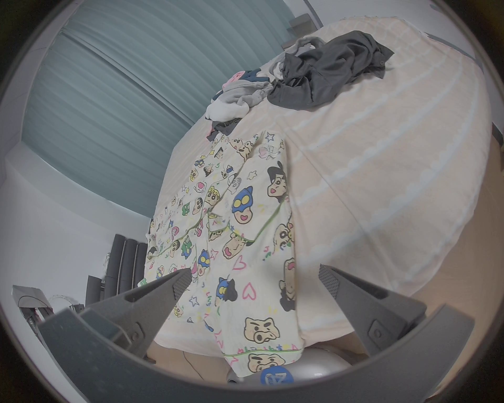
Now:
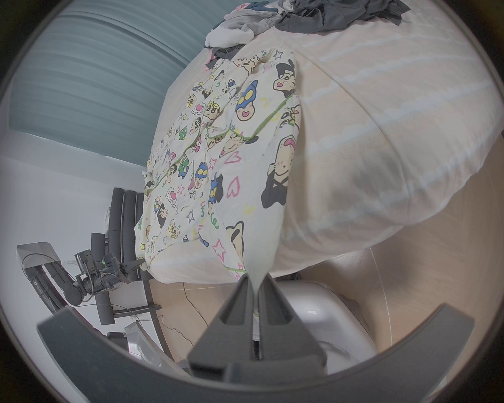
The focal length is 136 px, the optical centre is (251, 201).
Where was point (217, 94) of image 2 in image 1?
[217, 178]
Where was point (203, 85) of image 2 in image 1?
[204, 159]
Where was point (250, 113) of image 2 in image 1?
[248, 217]
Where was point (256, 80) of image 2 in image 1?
[251, 186]
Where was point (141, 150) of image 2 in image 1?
[145, 200]
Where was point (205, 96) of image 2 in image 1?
[206, 174]
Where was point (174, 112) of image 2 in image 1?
[178, 178]
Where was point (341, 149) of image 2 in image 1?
[329, 260]
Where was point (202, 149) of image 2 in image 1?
[204, 236]
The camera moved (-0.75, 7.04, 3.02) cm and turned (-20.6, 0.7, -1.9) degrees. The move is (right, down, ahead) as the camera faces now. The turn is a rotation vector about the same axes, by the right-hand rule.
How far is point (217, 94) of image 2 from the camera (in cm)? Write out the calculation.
Match in image 1: (217, 178)
Lens distortion: too large to triangulate
Depth by eye: about 26.5 cm
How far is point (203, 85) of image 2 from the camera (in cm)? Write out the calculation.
Match in image 1: (204, 159)
Lens distortion: too large to triangulate
Depth by eye: about 33.9 cm
